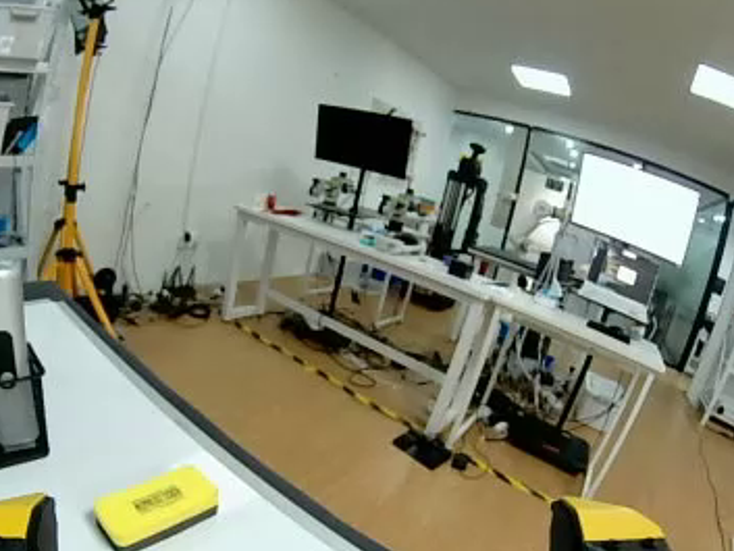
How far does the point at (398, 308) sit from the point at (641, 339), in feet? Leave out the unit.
7.6
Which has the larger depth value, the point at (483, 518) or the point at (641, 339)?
point at (641, 339)
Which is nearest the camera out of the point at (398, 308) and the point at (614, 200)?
point at (614, 200)
